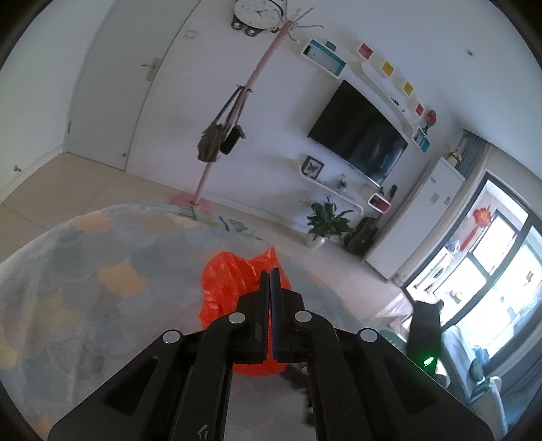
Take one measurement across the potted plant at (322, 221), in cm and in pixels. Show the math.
Actual span ≈ 38.4 cm
Edge pixels: (308, 221), (348, 221)
Span in pixels = 348 - 308 = 40 px
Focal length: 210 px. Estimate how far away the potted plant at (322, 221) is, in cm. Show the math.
Depth = focal length × actual span / span in pixels = 210 × 38.4 / 40 = 201.6 cm
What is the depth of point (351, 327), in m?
0.317
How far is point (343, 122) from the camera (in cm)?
154.9
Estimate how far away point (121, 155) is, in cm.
137.9
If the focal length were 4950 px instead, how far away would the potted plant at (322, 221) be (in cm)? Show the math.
Depth = focal length × actual span / span in pixels = 4950 × 38.4 / 40 = 4752.0 cm
